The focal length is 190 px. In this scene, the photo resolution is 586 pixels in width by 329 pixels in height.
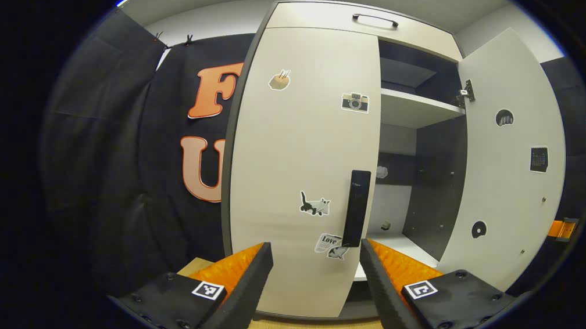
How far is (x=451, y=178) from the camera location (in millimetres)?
354

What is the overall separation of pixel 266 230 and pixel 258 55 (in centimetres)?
39.5

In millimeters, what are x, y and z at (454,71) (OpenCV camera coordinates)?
(440, -296, 302)

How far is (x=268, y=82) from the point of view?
0.319 metres

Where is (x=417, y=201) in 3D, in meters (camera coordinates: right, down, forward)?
(0.420, 0.151, 0.522)

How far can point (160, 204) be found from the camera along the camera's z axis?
0.751 meters

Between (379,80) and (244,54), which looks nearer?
(379,80)

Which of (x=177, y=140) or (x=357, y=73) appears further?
(x=177, y=140)

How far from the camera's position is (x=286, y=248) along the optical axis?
322mm

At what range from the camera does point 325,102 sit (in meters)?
0.305

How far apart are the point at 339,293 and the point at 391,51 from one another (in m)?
0.698

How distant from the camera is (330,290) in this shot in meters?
0.318

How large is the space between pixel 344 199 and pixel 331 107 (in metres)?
0.182

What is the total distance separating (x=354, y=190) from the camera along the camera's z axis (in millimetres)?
268

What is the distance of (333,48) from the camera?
30.3cm

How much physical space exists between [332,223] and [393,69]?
56.7cm

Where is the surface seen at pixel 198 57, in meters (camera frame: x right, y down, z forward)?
(-0.565, -0.679, 0.790)

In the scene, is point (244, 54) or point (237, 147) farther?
point (244, 54)

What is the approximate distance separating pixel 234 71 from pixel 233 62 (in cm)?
7.0

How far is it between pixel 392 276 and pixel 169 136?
3.302 ft

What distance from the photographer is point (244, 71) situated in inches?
12.77
